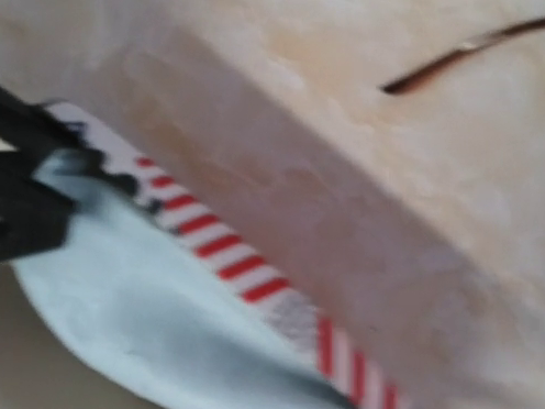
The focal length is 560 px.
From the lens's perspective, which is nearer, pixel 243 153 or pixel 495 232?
pixel 495 232

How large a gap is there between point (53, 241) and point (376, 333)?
9.9 centimetres

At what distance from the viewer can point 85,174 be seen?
162 mm

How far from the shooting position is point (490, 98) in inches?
6.57

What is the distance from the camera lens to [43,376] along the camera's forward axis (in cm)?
16.9

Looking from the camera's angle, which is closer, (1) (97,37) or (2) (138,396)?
(2) (138,396)

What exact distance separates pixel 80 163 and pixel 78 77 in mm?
65

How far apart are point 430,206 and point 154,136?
0.099m

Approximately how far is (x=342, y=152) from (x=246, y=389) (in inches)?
3.14

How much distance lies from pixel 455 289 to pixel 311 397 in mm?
58

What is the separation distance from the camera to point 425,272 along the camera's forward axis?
16.7 cm

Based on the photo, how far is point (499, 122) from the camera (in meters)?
0.165

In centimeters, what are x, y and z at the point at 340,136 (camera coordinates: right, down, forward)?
(2.2, -2.2, 17.9)

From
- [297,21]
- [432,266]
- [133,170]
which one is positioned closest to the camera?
[133,170]

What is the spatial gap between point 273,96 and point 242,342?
83 mm

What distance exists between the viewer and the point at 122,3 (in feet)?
0.686

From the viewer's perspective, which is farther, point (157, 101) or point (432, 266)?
point (157, 101)

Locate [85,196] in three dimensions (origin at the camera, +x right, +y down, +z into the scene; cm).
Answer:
(-5.6, -0.3, 16.3)

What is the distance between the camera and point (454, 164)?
16.8cm

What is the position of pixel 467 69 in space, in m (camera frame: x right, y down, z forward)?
(0.062, -0.043, 0.170)

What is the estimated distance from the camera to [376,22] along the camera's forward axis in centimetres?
18.0

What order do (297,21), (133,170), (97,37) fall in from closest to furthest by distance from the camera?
(133,170) → (297,21) → (97,37)

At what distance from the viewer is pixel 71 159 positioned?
0.162 m
